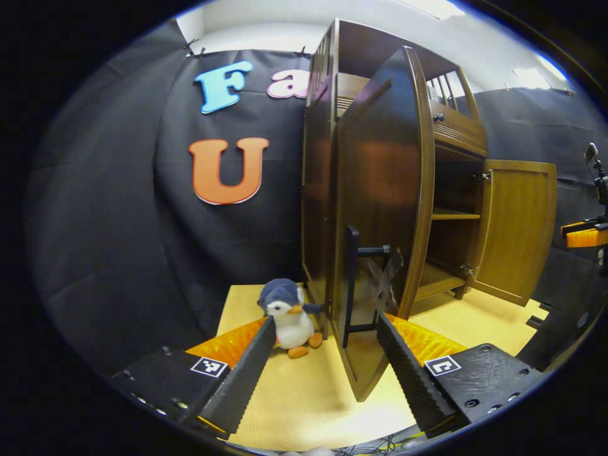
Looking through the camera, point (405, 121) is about 113 mm away.
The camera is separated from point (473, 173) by 473 mm.
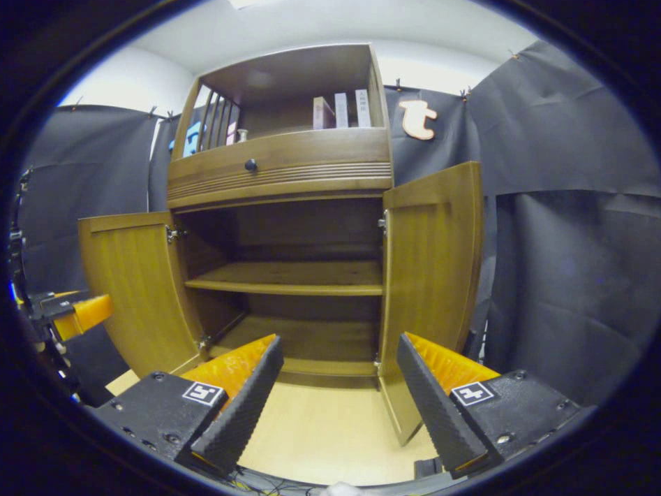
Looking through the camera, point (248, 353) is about 118 mm away.
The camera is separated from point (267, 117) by 806 mm.
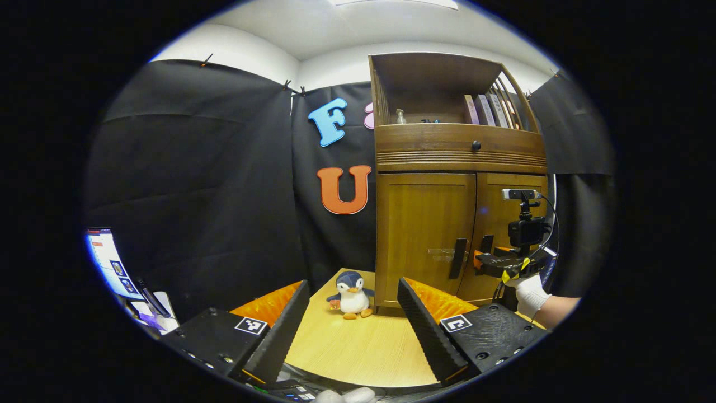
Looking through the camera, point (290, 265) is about 941 mm away.
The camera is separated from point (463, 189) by 399 mm.
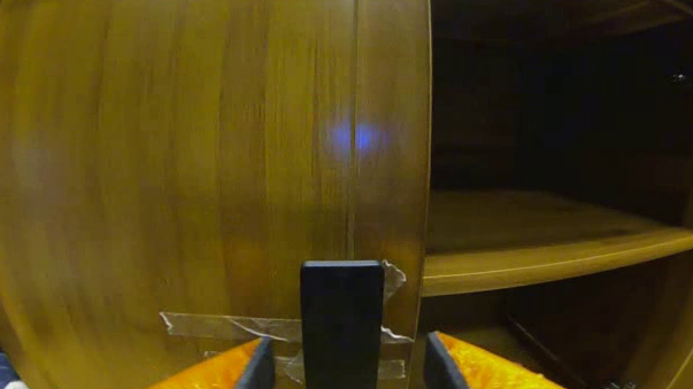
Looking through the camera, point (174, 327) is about 153 mm away.
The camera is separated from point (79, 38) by 122 mm.
